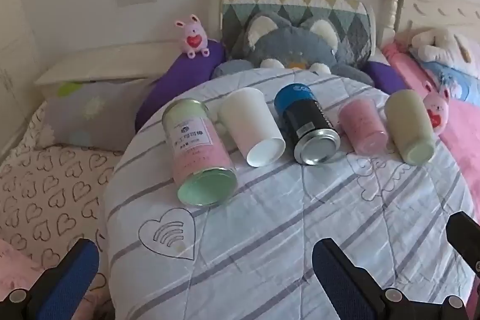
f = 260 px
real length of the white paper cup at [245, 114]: 4.0 inches
